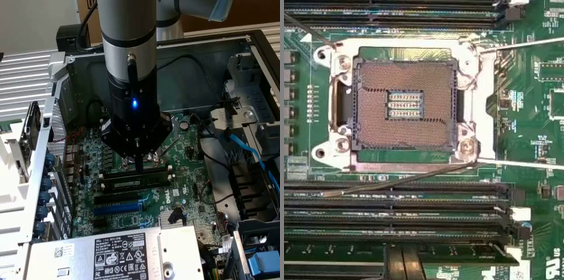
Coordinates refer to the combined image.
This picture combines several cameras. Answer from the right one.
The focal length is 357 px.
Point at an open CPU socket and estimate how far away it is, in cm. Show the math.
Location: (402, 102)
Opposite edges: (328, 105), (485, 105)
Apparent size = 485 - 328 = 157 px
Actual size ≈ 8.6 cm
Distance from the camera = focal length · actual size / apparent size = 357 · 8.6 / 157 = 19.6 cm
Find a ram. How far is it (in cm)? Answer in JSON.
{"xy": [329, 249], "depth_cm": 19.1}
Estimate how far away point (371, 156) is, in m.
0.204
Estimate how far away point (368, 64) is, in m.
0.203
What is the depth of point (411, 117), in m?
0.203
